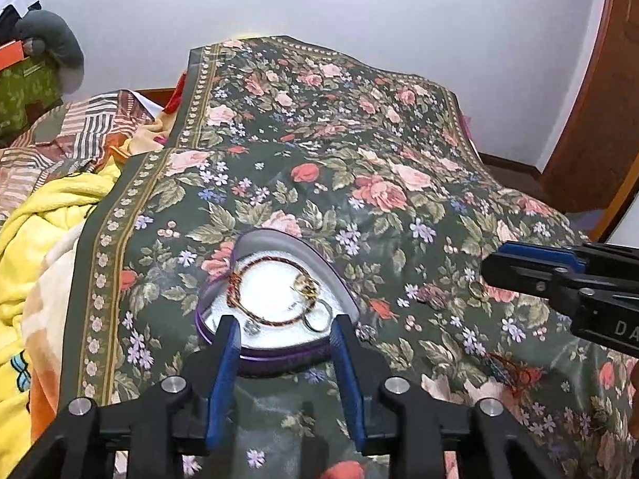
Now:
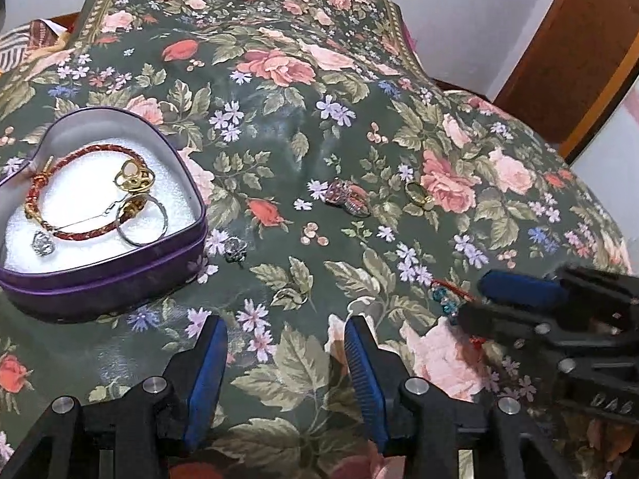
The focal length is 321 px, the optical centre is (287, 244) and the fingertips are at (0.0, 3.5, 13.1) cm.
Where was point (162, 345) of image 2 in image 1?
[328, 391]
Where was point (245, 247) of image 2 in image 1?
[374, 333]
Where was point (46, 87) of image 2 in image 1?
[195, 189]
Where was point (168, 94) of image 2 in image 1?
[303, 212]
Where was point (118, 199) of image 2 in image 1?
[298, 300]
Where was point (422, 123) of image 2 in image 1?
[481, 232]
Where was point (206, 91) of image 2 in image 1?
[332, 214]
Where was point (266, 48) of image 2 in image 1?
[368, 173]
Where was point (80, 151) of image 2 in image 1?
[257, 259]
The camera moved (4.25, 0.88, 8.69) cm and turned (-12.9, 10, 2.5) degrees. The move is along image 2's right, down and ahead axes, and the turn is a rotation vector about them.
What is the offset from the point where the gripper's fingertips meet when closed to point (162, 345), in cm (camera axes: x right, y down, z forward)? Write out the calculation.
In image 1: (328, 391)
Lens distortion: too large to triangulate
Depth ~ 11.3 cm
Right of the camera ~ -4.8 cm
Down from the camera ~ 3.9 cm
From the fingertips = (right, down, depth) - fingertips = (-4.8, 3.9, 11.3) - (0.0, 3.5, 13.1) = (-4.8, 0.4, -1.8) cm
Would closing now pinch that exact spot? maybe
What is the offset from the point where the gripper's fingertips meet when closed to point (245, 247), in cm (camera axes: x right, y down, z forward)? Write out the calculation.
In image 1: (374, 333)
Lens distortion: too large to triangulate
Depth ~ 15.0 cm
Right of the camera = (x - centre x) * depth / focal length = (245 - 287) * 15.0 / 321 = -2.0 cm
Down from the camera = (y - centre y) * depth / focal length = (247 - 244) * 15.0 / 321 = 0.1 cm
From the fingertips = (right, down, depth) - fingertips = (-2.0, 0.1, 15.0) - (0.0, 3.5, 13.1) = (-2.0, -3.4, 1.9) cm
Would closing now pinch that exact spot? no
